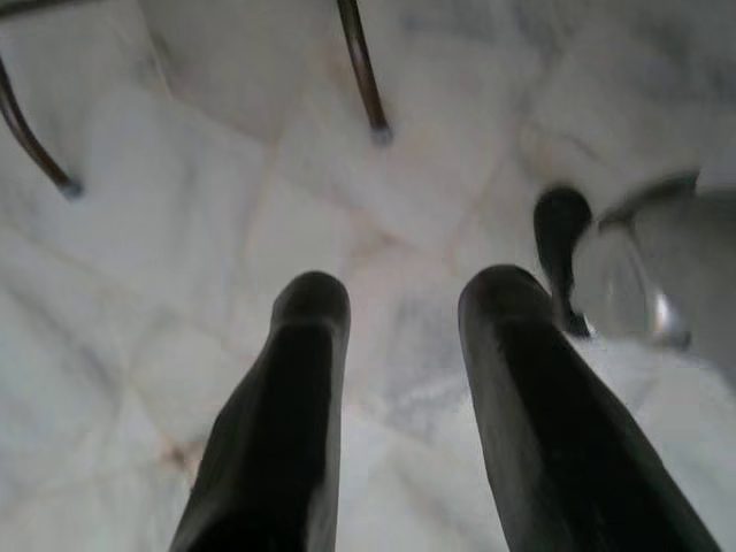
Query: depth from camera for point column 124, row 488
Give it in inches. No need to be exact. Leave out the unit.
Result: 29
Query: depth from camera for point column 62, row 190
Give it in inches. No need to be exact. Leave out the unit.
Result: 25
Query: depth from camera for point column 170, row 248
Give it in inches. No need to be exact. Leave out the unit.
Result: 26
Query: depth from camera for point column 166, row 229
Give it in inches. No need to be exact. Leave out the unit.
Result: 26
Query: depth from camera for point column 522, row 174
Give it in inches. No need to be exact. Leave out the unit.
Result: 22
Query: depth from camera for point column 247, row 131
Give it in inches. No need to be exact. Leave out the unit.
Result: 24
